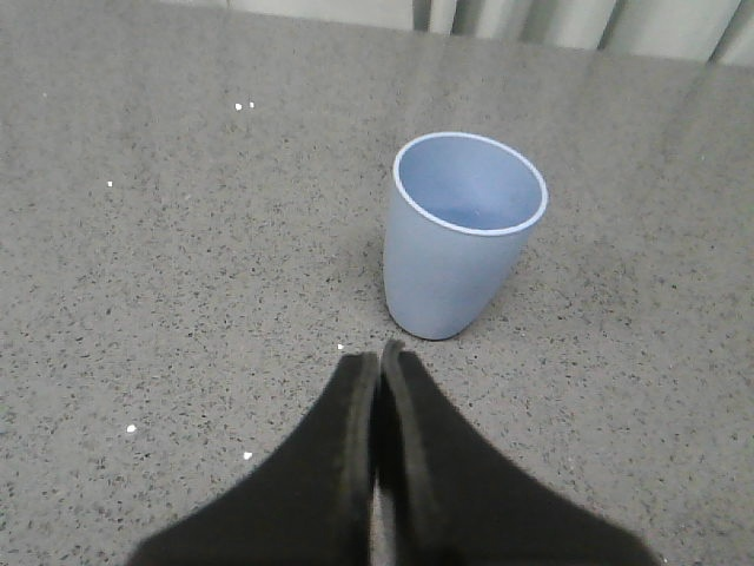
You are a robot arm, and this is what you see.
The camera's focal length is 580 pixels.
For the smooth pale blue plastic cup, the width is 2.8 inches.
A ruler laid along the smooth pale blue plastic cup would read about 4.6 inches.
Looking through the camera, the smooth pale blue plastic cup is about 10.2 inches away.
